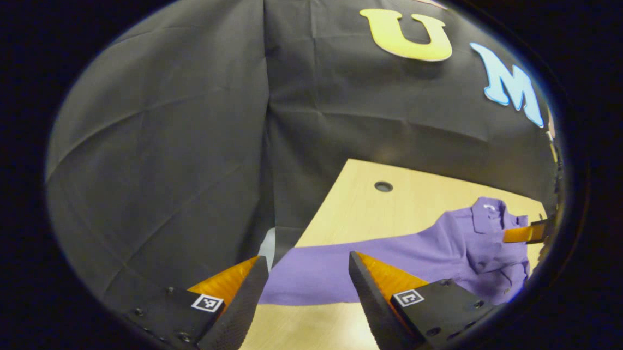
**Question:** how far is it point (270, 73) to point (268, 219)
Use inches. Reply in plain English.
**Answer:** They're about 36 in apart.

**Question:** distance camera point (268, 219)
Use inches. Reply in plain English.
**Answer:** 39 in or so.

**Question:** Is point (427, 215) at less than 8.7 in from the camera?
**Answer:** no

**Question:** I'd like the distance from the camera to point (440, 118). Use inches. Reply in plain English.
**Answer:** The camera is 18 in from point (440, 118).

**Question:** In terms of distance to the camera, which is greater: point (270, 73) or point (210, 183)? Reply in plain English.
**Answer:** Farther: point (270, 73)

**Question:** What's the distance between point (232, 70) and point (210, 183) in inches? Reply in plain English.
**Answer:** Looks like 21 in.

